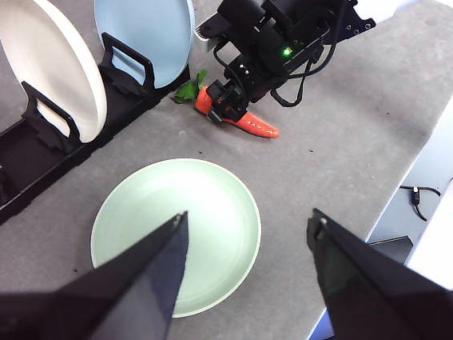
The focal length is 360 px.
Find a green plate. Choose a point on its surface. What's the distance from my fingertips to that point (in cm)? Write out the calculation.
Where the fingertips would meet: at (249, 221), depth ≈ 13.3 cm
Green plate: at (172, 187), depth ≈ 49.4 cm
Forward = object depth - fingertip depth = 49.4 - 13.3 = 36.1 cm
Right of the fingertips ≈ -10.5 cm
Down from the fingertips ≈ 2.6 cm
Distance = sqrt(forward^2 + right^2 + down^2) = sqrt(36.1^2 + (-10.5)^2 + 2.6^2) = 37.7 cm
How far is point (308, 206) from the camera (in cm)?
49.7
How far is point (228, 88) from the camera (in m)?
0.502
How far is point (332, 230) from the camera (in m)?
0.111
